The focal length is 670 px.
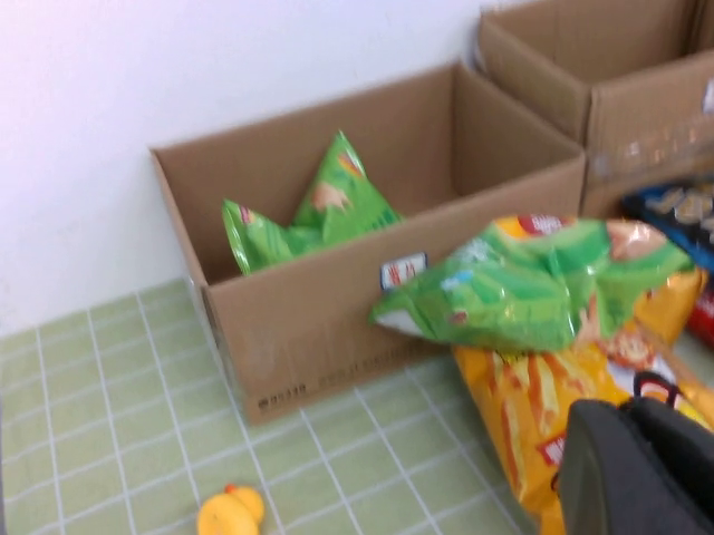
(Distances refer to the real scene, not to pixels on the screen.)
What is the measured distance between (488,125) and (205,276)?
0.32 meters

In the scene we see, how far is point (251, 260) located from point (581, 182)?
0.913ft

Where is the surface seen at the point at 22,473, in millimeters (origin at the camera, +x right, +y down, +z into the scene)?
(-263, 157, 542)

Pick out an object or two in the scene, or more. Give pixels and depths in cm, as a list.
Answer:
- orange chip bag (524, 389): 45.1 cm

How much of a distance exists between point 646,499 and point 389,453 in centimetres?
45.7

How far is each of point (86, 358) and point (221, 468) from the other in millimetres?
195

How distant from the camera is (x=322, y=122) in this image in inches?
25.56

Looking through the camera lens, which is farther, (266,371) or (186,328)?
(186,328)

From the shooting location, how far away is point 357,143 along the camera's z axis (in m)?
0.68

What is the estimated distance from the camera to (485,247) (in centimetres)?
43.1

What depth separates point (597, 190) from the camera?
58.6cm

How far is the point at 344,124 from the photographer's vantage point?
2.164 ft

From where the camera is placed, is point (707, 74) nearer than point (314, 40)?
Yes

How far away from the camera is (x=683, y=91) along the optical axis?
54.8 centimetres

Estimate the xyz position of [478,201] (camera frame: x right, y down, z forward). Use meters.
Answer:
(0.092, -0.056, 0.497)

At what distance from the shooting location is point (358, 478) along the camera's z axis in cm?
50.9

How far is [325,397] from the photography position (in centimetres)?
56.2

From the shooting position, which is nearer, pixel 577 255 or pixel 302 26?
pixel 577 255
